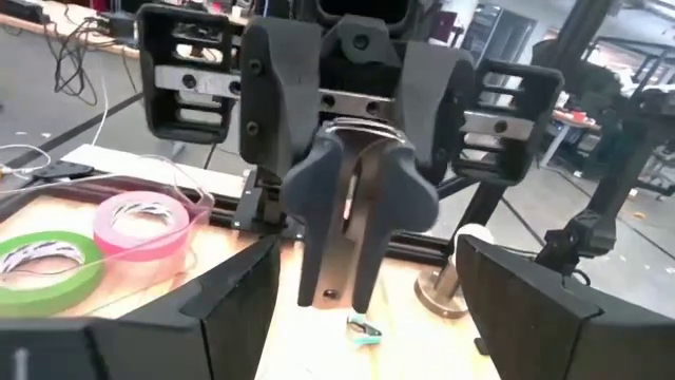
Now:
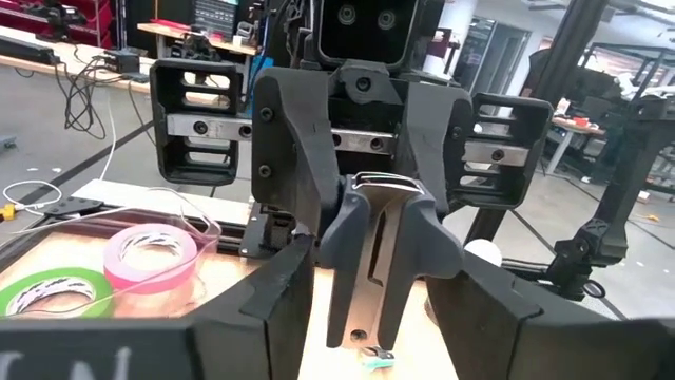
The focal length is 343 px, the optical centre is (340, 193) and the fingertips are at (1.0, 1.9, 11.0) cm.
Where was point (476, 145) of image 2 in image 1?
[477, 114]
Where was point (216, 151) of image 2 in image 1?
[208, 109]
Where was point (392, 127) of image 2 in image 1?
[390, 91]
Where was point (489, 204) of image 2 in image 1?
[488, 179]
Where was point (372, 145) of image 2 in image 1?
[368, 109]
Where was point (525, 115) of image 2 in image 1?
[533, 87]
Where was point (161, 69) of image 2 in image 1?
[150, 15]
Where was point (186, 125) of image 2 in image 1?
[174, 77]
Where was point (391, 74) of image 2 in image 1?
[392, 35]
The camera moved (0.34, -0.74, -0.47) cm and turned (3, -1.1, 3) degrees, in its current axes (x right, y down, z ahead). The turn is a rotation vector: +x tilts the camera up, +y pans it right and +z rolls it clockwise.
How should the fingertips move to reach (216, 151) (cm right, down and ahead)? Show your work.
Same point in image 1: (208, 109)
Lens distortion: small
Corrected for the turn = (208, 109) rotated by (-3, 1.1, -3) degrees = (213, 135)
Disparity in y = 135 − 151 = -16 px
Pixels from centre = 135 − 193 = -58 px
Depth = (focal length × move down − pixels from centre × move ahead) ÷ disparity = (343 × (-0.74) − (-58) × (-0.47)) ÷ (-16) = (-253.82 − 27.26) ÷ (-16) = -281.08 ÷ (-16) = 17.6 cm
Right of the camera = (x − centre x) × depth ÷ focal length = (216 − 340) × 17.6 ÷ 343 = -6.4 cm
Down from the camera = (y − centre y) × depth ÷ focal length = (151 − 193) × 17.6 ÷ 343 = -2.2 cm
From the fingertips = (right, down, depth) − fingertips = (-6.4, -2.2, 17.6) − (1.0, 1.9, 11.0) = (-7.4, -4.1, 6.6) cm
Between the fingers? no
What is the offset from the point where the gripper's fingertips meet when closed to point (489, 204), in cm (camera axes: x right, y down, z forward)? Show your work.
Same point in image 1: (488, 179)
Lens distortion: small
Corrected for the turn = (488, 179) rotated by (-3, 1.1, -3) degrees = (495, 189)
Disparity in y = 189 − 204 = -15 px
Pixels from centre = 189 − 193 = -4 px
Depth = (focal length × move down − pixels from centre × move ahead) ÷ disparity = (343 × (-0.74) − (-4) × (-0.47)) ÷ (-15) = (-253.82 − 1.88) ÷ (-15) = -255.7 ÷ (-15) = 17.0 cm
Right of the camera = (x − centre x) × depth ÷ focal length = (489 − 340) × 17.0 ÷ 343 = 7.4 cm
Down from the camera = (y − centre y) × depth ÷ focal length = (204 − 193) × 17.0 ÷ 343 = 0.5 cm
From the fingertips = (right, down, depth) − fingertips = (7.4, 0.5, 17.0) − (1.0, 1.9, 11.0) = (6.4, -1.4, 6.0) cm
Between the fingers? no
